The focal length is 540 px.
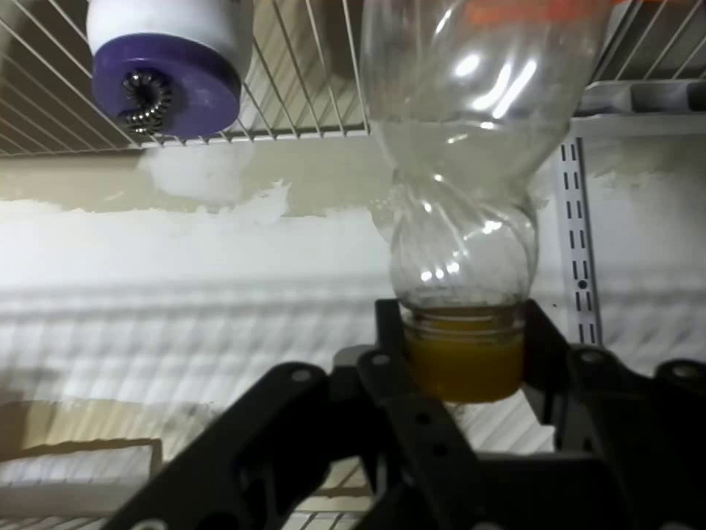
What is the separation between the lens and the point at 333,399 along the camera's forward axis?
0.119 metres

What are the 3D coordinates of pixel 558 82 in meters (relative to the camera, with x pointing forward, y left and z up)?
(0.146, -0.056, 0.050)

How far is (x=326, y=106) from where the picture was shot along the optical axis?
54.2cm

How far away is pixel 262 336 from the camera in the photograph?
0.573m

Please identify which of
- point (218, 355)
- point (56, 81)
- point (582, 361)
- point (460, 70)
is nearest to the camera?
point (582, 361)

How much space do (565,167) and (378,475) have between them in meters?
0.531

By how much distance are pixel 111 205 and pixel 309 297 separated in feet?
0.858

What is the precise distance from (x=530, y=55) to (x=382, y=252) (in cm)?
43.9

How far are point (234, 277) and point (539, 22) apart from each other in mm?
492

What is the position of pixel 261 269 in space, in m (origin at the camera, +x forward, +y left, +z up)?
(0.591, 0.100, -0.005)

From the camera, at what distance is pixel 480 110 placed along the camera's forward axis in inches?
5.85

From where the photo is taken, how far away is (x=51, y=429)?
1.879ft

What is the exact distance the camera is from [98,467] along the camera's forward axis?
53.9 cm

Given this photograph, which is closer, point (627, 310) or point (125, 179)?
point (627, 310)

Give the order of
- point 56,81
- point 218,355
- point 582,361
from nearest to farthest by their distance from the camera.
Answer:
point 582,361 < point 56,81 < point 218,355

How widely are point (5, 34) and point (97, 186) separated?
230 mm

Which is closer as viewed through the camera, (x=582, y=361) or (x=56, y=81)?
(x=582, y=361)

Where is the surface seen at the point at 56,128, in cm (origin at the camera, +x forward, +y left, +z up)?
(57.9, 31.4, 14.5)

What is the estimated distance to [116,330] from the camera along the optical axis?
0.593 meters

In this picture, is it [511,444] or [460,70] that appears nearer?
[460,70]

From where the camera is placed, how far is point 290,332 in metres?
0.570

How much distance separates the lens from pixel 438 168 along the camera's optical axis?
15.3 centimetres

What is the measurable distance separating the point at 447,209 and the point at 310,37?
1.111ft
